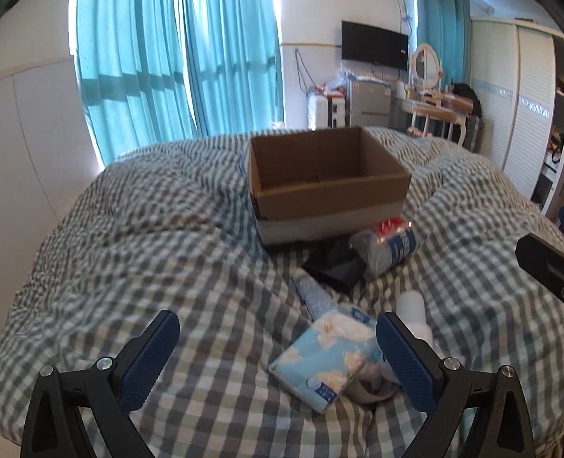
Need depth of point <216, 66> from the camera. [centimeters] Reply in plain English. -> In camera coordinates, point <216, 66> has a depth of 190.9 centimeters.
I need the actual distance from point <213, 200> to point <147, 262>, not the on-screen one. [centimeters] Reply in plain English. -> A straight line from point <213, 200> to point <147, 262> would be 21.9 centimeters long.
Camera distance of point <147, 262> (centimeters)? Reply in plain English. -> The photo places point <147, 262> at a depth of 21.1 centimeters.
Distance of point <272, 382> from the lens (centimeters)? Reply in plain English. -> The photo places point <272, 382> at a depth of 14.6 centimeters.
